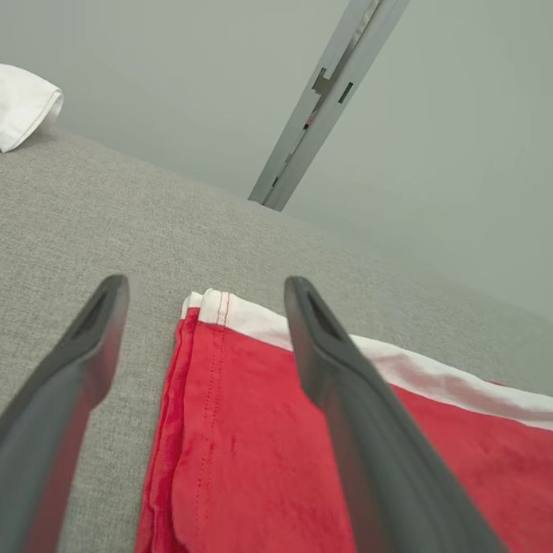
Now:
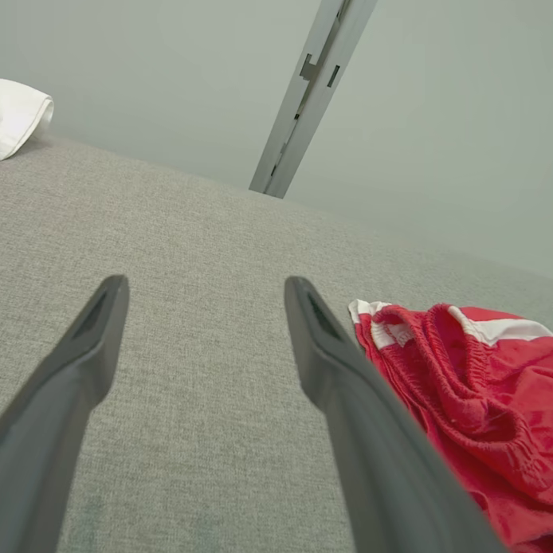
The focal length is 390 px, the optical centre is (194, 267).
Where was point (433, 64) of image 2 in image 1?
[445, 90]
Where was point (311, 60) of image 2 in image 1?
[325, 74]
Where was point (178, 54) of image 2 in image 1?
[192, 54]
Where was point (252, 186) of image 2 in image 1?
[252, 195]
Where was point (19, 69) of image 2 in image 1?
[26, 52]
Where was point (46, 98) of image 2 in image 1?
[56, 90]
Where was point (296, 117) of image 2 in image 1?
[305, 127]
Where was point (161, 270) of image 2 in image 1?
[165, 288]
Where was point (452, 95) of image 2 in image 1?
[460, 123]
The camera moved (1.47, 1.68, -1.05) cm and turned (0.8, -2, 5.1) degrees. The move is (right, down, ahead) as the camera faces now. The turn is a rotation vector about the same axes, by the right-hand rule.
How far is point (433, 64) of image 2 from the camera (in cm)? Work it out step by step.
In image 1: (445, 90)
Lens distortion: too large to triangulate
Depth by eye ≈ 64.2 cm
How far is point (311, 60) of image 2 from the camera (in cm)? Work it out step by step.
In image 1: (325, 74)
Lens distortion: small
Without the rotation = (325, 74) rotated by (-0.8, 2, -5.1) degrees = (322, 67)
Shift in x = 322 - 311 = 11 px
Pixels from centre = 322 - 194 = 128 px
Depth = (focal length * move right - pixels from centre * move ahead) / shift = (390 * 1.47 - 128 * (-1.05)) / 11 = (573.3 - (-134.4)) / 11 = 707.7 / 11 = 64.3 cm
